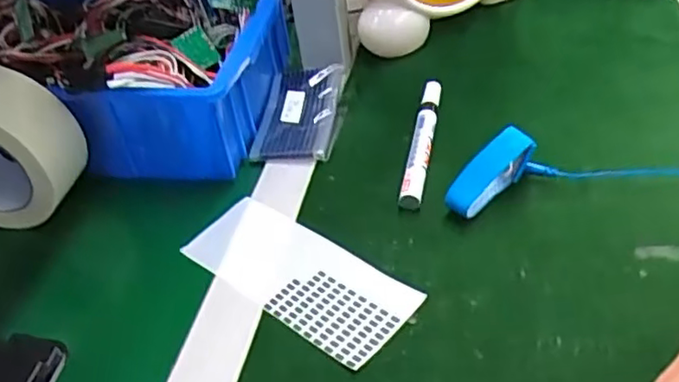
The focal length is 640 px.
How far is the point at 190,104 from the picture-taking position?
440mm

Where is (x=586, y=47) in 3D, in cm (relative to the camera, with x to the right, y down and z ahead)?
(21.0, -12.3, 54.6)

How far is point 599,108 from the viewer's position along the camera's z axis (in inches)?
19.08

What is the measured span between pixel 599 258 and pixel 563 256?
0.021 meters

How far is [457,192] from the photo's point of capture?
0.420 metres

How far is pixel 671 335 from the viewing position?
340 mm

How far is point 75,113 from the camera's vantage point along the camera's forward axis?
46.4 cm

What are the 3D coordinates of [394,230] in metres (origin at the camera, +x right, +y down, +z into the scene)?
(0.037, 0.026, 0.428)

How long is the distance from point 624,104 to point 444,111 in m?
0.134

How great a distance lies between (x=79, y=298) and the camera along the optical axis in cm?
50.7

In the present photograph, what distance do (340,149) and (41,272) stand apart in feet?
0.843

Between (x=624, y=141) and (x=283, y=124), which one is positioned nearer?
(x=624, y=141)

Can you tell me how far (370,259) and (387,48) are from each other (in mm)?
266

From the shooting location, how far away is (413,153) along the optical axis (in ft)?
1.537

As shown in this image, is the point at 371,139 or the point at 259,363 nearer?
the point at 259,363

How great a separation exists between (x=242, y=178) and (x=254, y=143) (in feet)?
0.151

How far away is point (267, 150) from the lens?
1.684 ft

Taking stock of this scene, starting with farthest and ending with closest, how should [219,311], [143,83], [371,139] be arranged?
[371,139], [143,83], [219,311]

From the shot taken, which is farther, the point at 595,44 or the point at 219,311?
the point at 595,44

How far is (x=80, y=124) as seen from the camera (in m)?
0.470

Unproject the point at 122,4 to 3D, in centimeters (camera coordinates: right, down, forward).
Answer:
(-18.1, -15.6, 53.5)

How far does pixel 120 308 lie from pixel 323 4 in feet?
1.055

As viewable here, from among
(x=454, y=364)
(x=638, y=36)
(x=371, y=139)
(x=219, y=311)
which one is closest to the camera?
(x=454, y=364)
